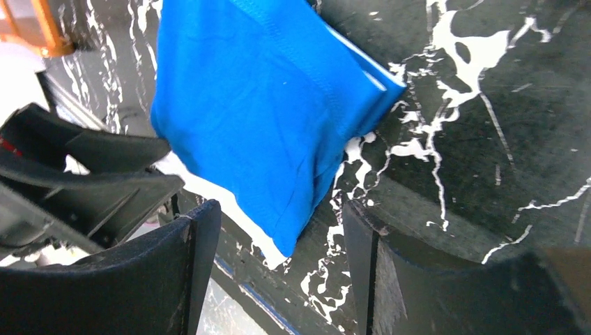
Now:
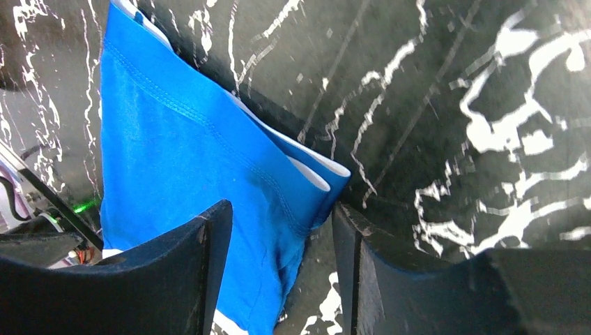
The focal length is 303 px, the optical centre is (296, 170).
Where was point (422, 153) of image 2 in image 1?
out of view
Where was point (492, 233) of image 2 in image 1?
out of view
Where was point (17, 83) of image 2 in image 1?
[85, 35]
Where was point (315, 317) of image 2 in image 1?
[342, 164]
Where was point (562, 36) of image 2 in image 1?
out of view
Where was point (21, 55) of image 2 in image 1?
[85, 1]
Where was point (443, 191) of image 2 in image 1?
out of view
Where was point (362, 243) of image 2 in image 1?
on the gripper
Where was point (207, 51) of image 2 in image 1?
out of view
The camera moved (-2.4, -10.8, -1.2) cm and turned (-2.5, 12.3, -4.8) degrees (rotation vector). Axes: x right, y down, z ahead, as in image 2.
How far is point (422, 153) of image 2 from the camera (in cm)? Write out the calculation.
Same point in image 1: out of view, so can't triangulate
Estimated depth ~ 12.1 cm
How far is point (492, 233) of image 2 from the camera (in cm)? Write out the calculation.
Same point in image 1: out of view, so can't triangulate
Estimated depth ~ 11.9 cm
